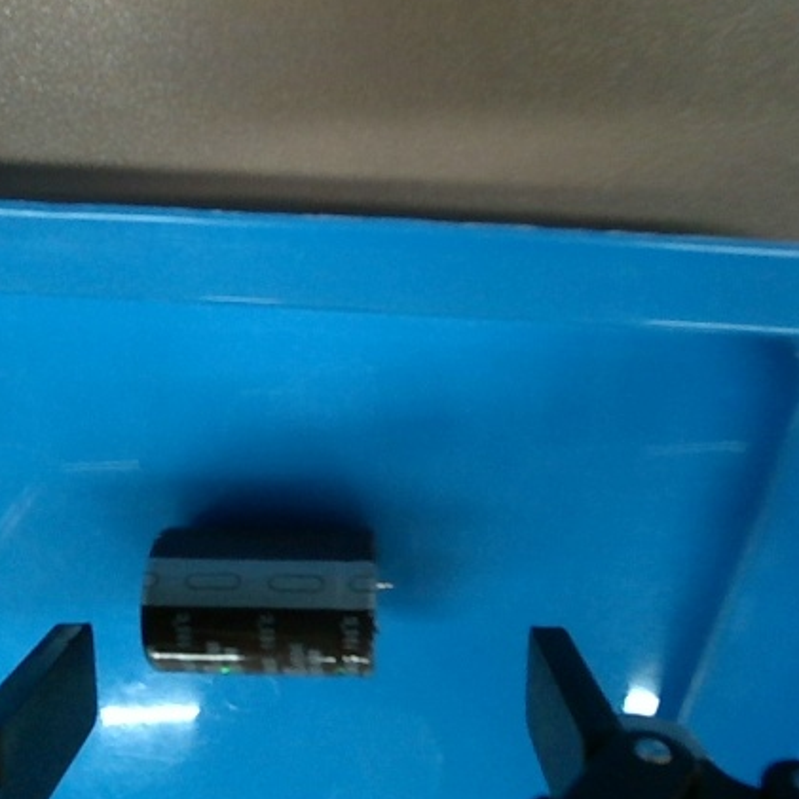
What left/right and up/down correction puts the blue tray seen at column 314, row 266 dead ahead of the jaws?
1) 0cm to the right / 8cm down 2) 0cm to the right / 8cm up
2
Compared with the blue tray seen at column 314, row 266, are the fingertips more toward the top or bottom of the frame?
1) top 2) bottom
2
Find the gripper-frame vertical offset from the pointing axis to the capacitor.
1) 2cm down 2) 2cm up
2
